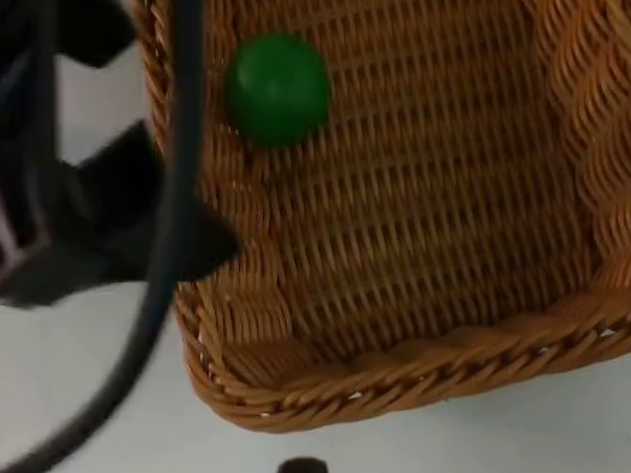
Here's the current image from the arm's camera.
As for the ball @ (279,85) and the basket @ (456,354), the farther away is the ball.
Relative to the camera, point (276,229) sits at a depth of 0.365 m.
Measured from the camera, point (607,3) is 0.327 m away.
The camera is separated from point (576,262) by 0.349 m.
Of point (549,351) and point (245,459), the shallower in depth is point (549,351).
In this image, the depth of point (455,347) is roughly 0.303 m.
The segment joining the basket @ (456,354) and the ball @ (279,85) has a length of 0.131 m.
The range from the camera to point (513,182) is 0.361 m.
